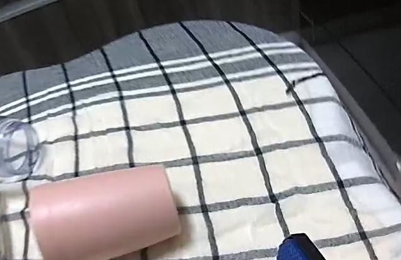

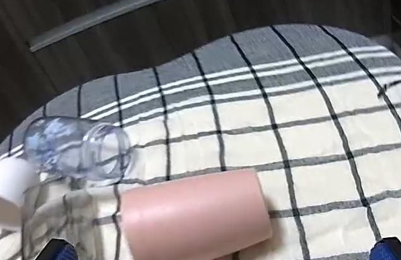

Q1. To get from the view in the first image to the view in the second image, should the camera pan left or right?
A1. left

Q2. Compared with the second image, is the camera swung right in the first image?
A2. yes

